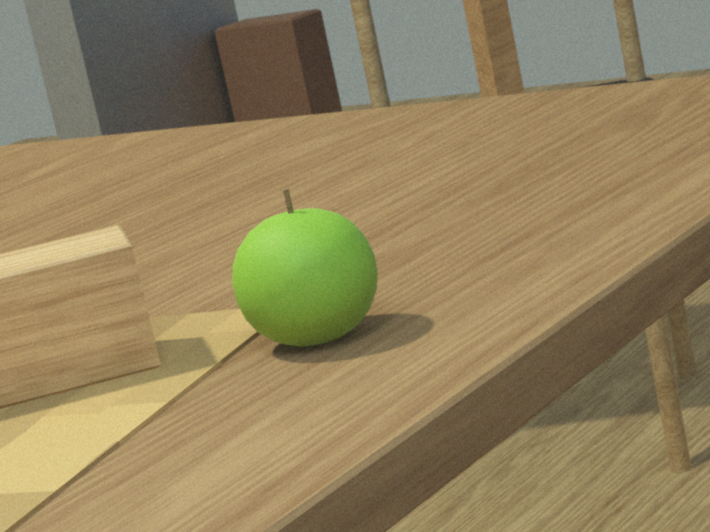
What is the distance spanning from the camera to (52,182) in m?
1.353

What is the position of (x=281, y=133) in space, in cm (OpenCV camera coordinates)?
(-5.4, -9.7, 135.3)

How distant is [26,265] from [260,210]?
0.323 metres

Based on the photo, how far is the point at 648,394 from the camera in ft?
9.041

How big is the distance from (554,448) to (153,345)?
6.168ft

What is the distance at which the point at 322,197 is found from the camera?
1088 millimetres

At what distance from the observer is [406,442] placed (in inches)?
25.46

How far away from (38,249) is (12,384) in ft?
0.210

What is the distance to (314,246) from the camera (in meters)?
0.753

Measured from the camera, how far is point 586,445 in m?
2.599

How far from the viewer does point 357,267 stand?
760mm

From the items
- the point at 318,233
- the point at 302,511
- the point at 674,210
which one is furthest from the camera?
the point at 674,210

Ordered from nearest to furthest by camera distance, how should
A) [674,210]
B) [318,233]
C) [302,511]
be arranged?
[302,511] < [318,233] < [674,210]

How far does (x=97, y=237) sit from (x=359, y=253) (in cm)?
12.1

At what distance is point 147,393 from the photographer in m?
0.756

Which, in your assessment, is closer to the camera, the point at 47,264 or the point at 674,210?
the point at 47,264

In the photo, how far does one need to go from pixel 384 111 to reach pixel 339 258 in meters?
0.605

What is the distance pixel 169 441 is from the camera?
2.275ft

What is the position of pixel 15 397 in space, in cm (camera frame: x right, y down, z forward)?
(-14.3, 5.5, 77.9)

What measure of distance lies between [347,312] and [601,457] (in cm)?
183.0

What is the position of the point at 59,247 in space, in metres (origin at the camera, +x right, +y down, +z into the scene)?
(-0.127, -0.008, 0.799)

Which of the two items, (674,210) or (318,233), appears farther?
(674,210)

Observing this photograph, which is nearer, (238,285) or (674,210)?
(238,285)
